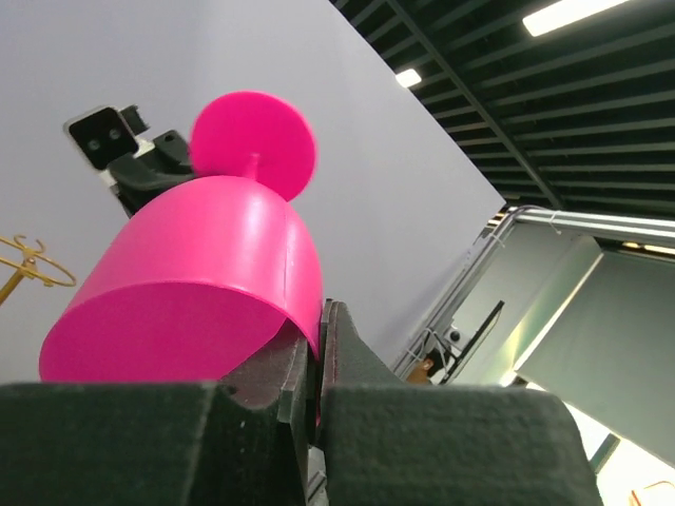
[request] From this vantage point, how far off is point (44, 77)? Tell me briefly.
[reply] Point (44, 77) lies at roughly 65.9 cm from the camera.
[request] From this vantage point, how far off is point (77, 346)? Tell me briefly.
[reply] Point (77, 346) lies at roughly 12.2 cm from the camera.
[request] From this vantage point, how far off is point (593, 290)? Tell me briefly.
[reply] Point (593, 290) lies at roughly 346.6 cm from the camera.
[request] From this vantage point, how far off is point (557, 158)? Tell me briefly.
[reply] Point (557, 158) lies at roughly 301.1 cm from the camera.
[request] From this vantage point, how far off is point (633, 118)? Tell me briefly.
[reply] Point (633, 118) lies at roughly 230.7 cm from the camera.
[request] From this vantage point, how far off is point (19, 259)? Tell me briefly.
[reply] Point (19, 259) lies at roughly 69.9 cm from the camera.
